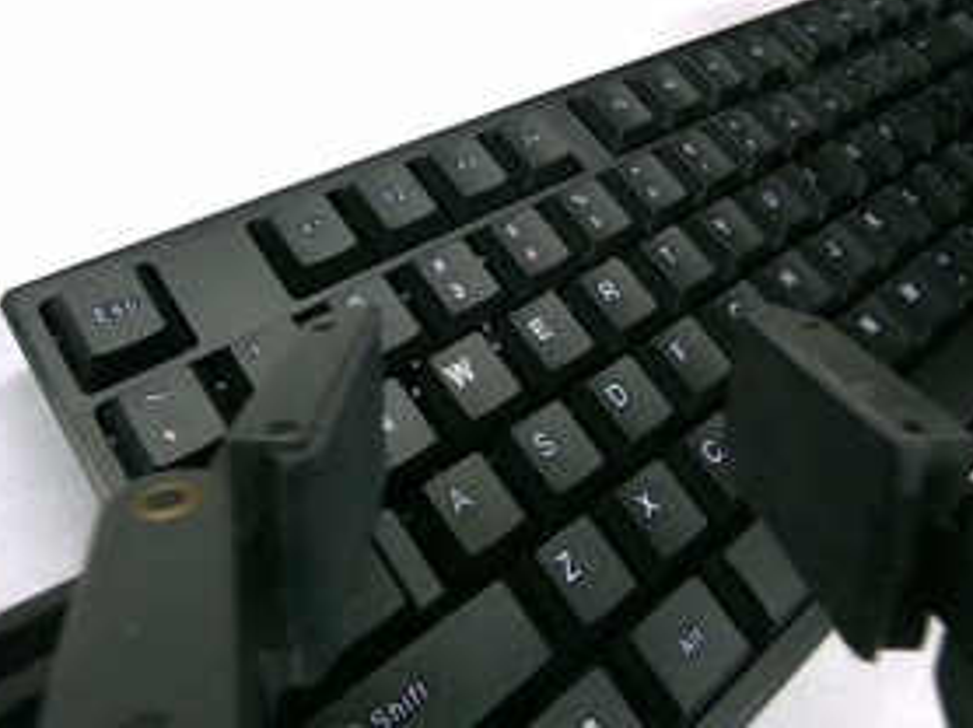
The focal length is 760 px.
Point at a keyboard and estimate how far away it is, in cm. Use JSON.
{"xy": [845, 162], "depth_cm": 20.1}
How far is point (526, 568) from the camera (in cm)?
12.4
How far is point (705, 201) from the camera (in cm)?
18.3
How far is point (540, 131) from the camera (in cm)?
17.6
